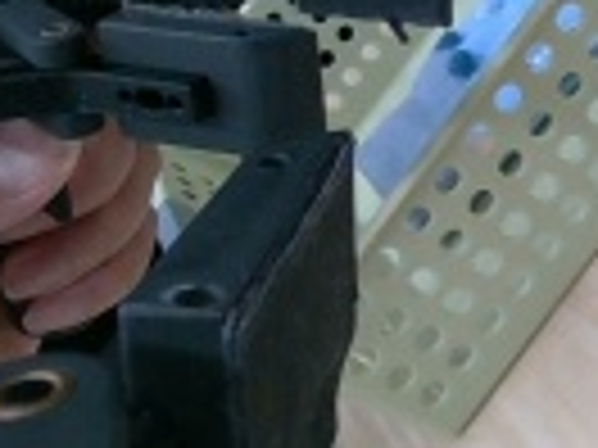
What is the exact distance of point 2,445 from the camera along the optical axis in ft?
0.23

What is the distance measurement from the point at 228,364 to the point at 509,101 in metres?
0.23

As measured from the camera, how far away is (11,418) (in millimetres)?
72

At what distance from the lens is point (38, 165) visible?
0.21 metres

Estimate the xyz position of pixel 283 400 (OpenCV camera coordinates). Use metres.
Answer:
(-0.001, 0.014, 0.082)

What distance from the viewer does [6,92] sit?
18.5 centimetres

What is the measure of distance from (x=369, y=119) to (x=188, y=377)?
16.39 inches

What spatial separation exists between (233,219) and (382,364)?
23.1 centimetres

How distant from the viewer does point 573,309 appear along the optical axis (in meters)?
0.32

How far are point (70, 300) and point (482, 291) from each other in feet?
0.39

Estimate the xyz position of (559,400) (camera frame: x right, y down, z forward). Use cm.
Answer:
(8.3, 5.6, 30.9)

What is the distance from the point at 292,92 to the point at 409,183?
0.11m

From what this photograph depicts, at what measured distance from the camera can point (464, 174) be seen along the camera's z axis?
28.7 cm

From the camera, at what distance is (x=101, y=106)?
0.18m

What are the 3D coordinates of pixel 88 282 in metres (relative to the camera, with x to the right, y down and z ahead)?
(-0.051, 0.014, 0.271)

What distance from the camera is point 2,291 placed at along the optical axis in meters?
0.27

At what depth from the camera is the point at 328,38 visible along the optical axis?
47.0 centimetres
